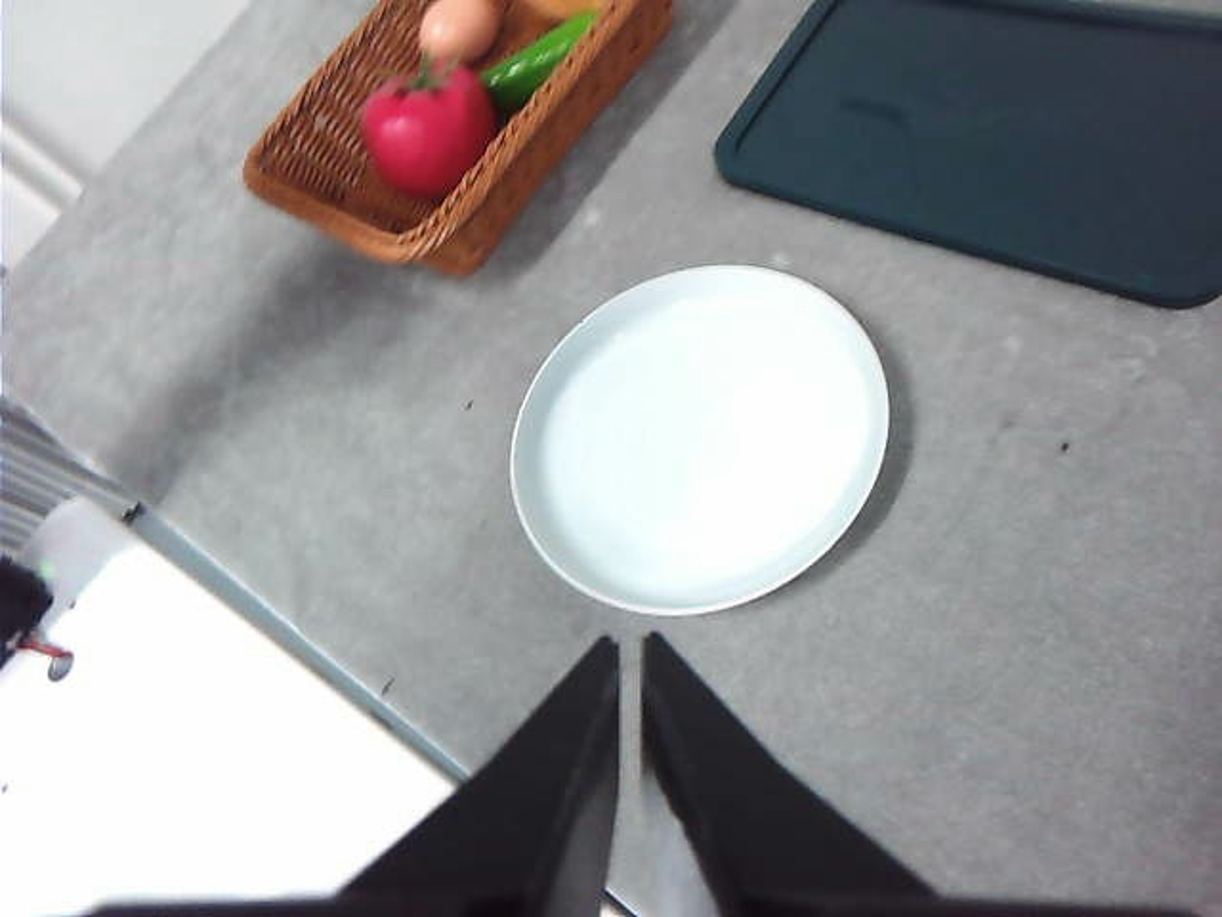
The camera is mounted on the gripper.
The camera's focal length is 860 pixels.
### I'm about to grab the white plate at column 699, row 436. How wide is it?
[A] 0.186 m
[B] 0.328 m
A

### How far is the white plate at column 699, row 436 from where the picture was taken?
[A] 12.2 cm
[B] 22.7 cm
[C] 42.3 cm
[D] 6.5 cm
C

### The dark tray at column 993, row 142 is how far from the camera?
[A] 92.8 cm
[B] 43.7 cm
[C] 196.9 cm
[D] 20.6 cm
B

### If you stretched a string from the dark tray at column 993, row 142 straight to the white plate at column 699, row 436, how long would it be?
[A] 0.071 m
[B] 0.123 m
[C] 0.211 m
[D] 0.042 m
C

